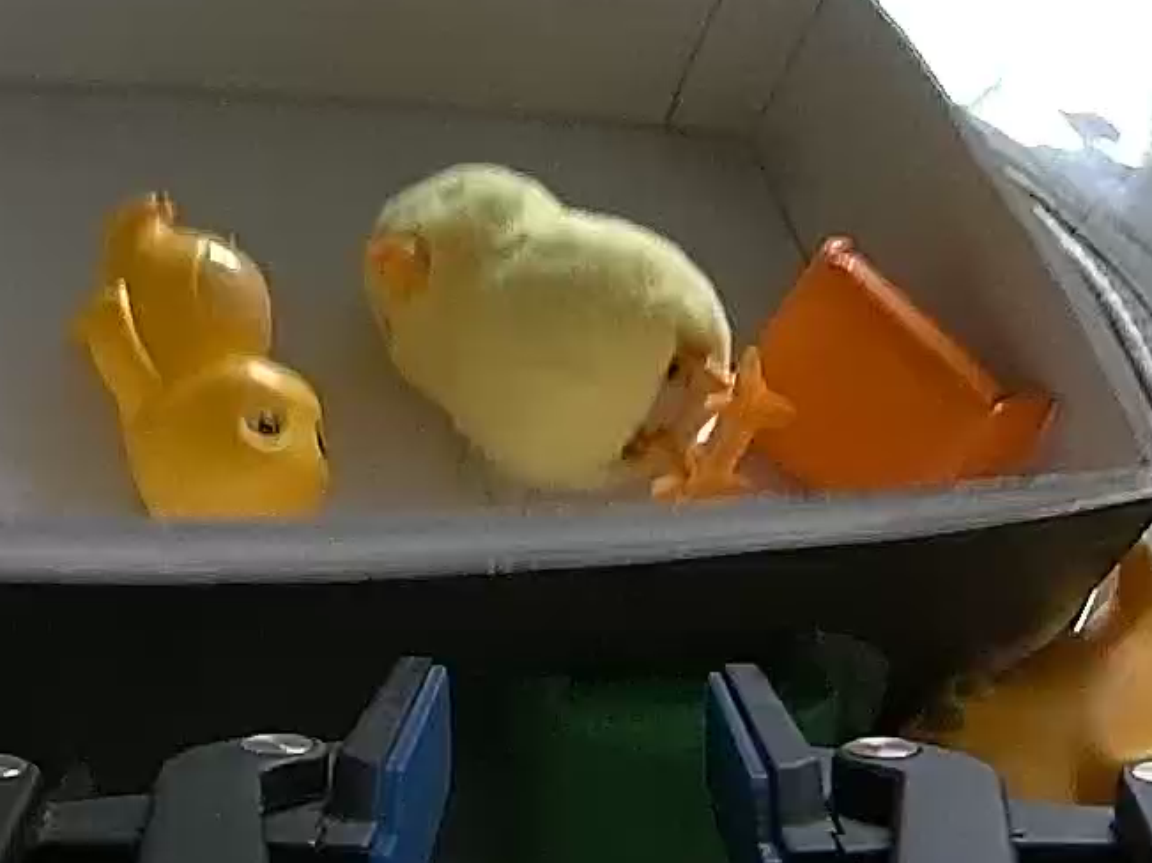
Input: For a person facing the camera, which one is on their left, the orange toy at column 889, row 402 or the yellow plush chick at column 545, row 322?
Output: The orange toy.
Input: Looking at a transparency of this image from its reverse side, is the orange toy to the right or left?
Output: Left.
